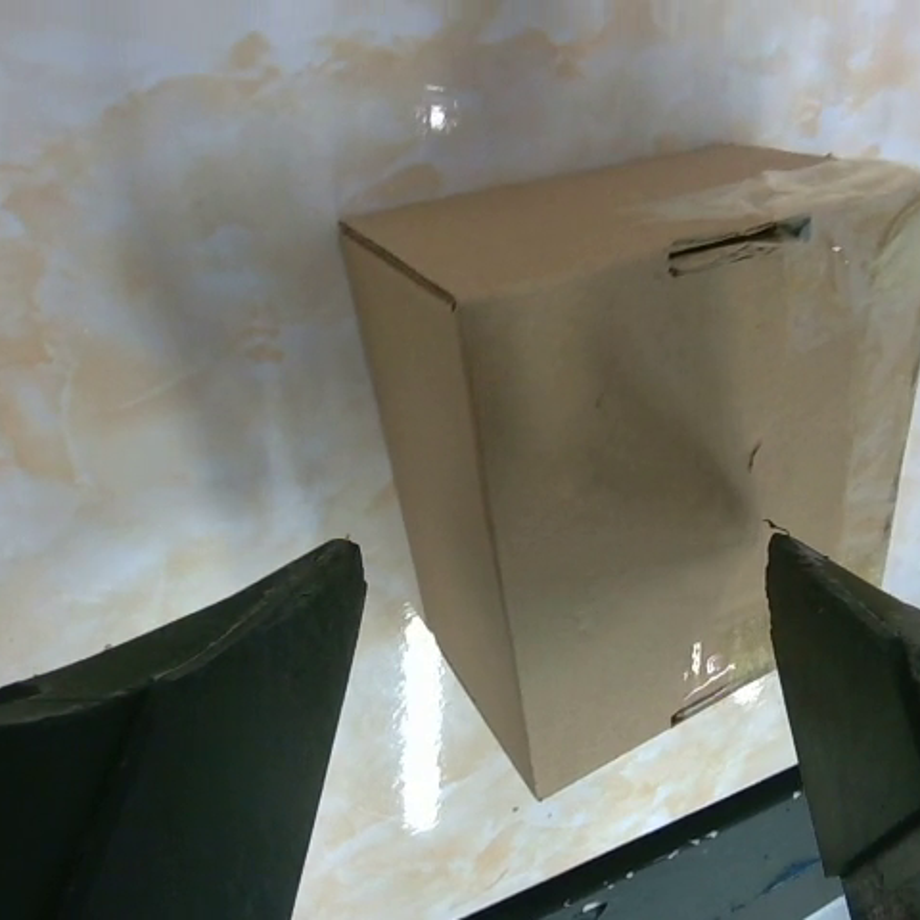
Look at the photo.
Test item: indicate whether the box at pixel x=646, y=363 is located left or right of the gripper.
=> right
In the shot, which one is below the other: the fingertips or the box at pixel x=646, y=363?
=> the fingertips
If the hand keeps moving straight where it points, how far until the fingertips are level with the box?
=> about 0.9 cm
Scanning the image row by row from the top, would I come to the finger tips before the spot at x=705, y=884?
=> yes
